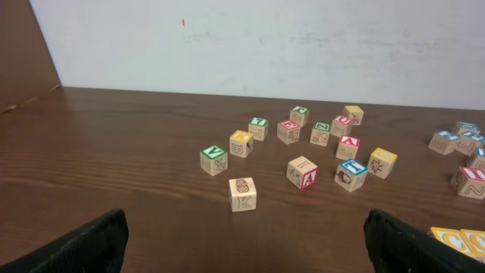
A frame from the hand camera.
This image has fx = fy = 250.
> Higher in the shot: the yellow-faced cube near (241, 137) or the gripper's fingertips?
The yellow-faced cube near (241, 137).
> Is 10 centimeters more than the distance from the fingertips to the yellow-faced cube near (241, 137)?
No.
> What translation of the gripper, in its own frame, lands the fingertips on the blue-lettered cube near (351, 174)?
Right 14.5 centimeters, down 11.9 centimeters, forward 20.5 centimeters.
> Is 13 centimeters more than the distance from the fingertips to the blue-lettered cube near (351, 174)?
No.
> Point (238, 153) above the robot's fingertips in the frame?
Yes.
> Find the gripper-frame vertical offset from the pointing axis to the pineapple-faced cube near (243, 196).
Down 12.0 centimeters.
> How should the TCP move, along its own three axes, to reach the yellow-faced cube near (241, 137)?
Left 0.4 centimeters, down 10.4 centimeters, forward 28.6 centimeters.
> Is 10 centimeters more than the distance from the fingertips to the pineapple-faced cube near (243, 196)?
No.
